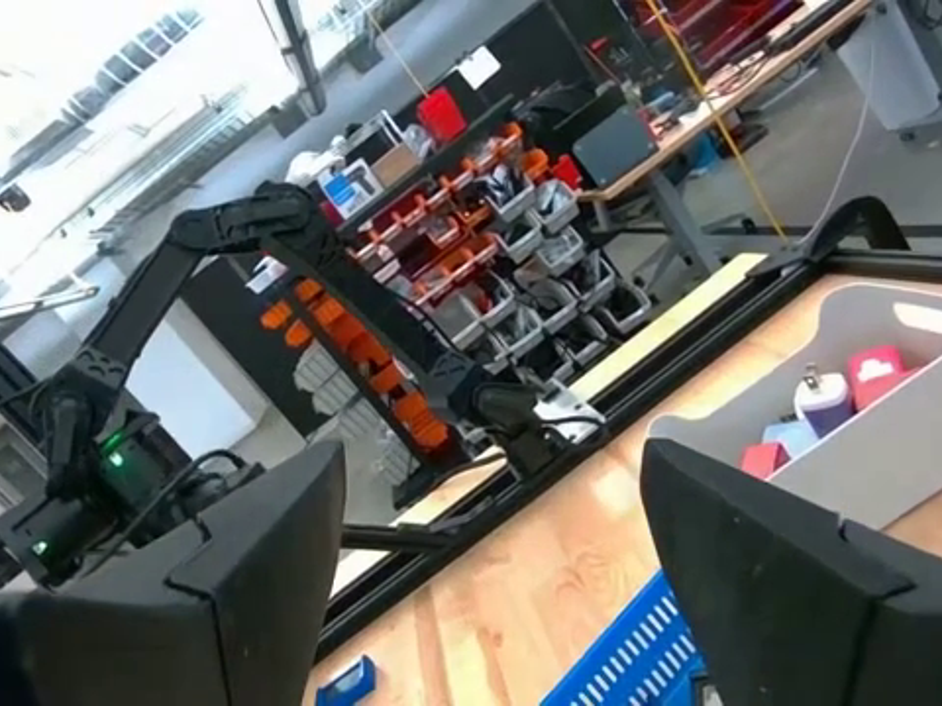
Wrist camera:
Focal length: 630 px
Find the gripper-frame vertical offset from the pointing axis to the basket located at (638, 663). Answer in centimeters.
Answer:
25.5 cm down
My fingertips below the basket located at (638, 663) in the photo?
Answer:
no
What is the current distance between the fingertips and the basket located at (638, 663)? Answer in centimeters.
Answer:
34.3 cm
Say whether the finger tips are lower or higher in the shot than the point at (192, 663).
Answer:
higher
